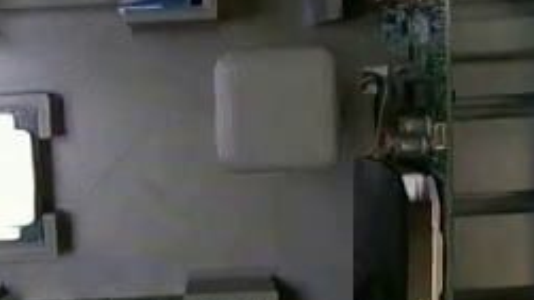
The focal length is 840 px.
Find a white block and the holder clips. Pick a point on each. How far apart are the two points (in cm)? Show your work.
White block: pixel (277, 109), depth ≈ 19.5 cm
Holder clips: pixel (232, 298), depth ≈ 31.9 cm
Gap across the image ≈ 6.8 cm
Depth gap = 31.9 - 19.5 = 12.4 cm
Straight-line distance = √(gap across the image² + depth gap²) = √(6.8² + 12.4²) = 14.1 cm
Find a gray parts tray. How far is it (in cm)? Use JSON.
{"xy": [124, 64], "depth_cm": 33.5}
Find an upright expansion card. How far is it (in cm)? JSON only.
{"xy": [415, 194], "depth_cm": 26.1}
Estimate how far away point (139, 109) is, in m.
0.336
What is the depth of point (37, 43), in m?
0.336
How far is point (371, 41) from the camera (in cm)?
32.9
